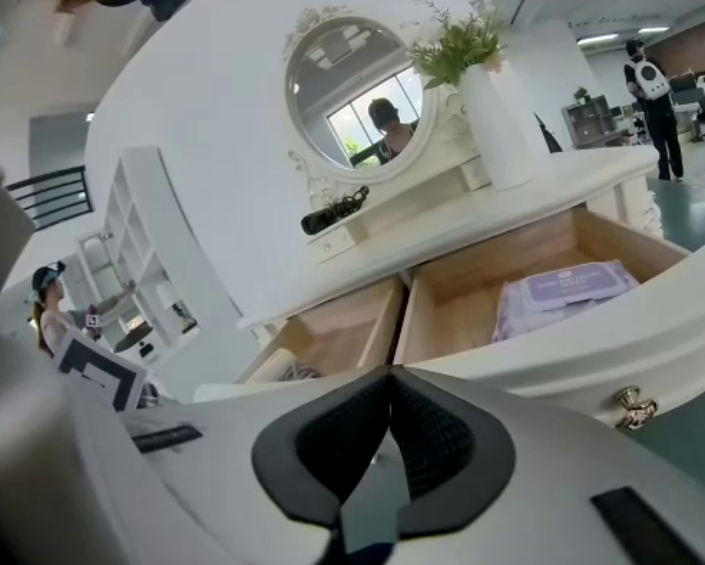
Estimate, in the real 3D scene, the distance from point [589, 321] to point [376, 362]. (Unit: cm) 21.4
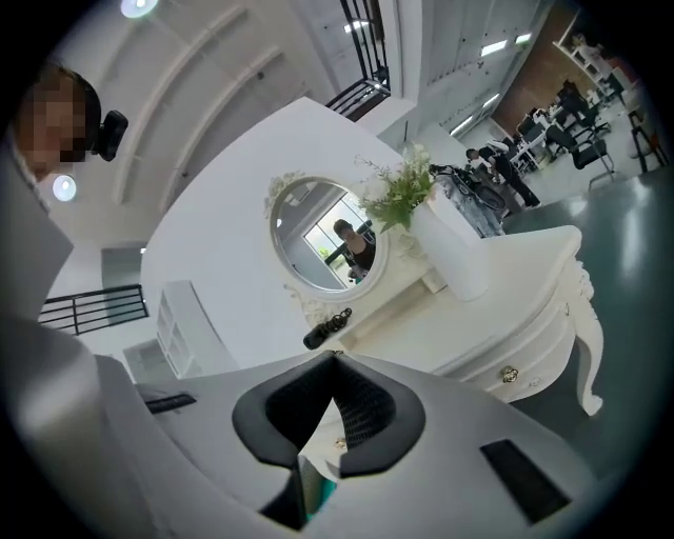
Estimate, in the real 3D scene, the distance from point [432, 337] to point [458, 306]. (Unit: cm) 9.7
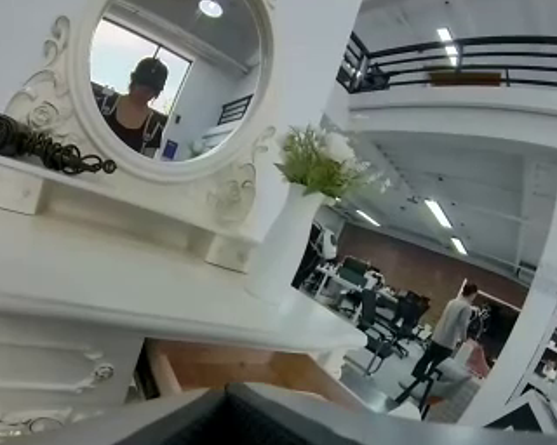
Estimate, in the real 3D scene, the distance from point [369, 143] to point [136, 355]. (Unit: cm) 385.8
